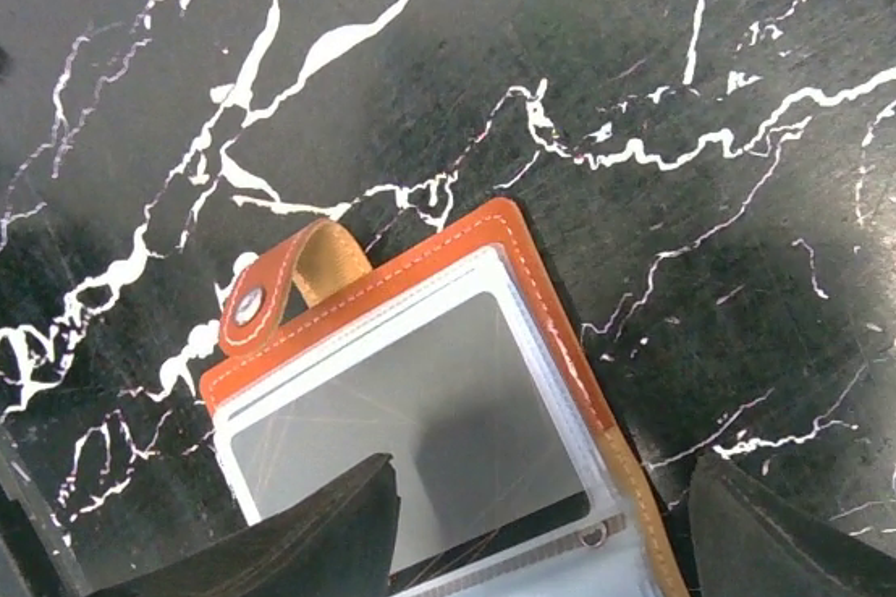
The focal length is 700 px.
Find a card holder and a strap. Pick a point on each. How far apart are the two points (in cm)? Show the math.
Card holder: at (427, 368), depth ≈ 16.1 cm
Strap: at (319, 258), depth ≈ 17.0 cm
Gap in the image plane ≈ 3.9 cm
Depth gap = 17.0 − 16.1 = 0.9 cm
Distance = √(gap in the image plane² + depth gap²) = √(3.9² + 0.9²) = 4.0 cm
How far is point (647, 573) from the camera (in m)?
0.156
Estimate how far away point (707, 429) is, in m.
0.151
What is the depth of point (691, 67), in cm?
14.3
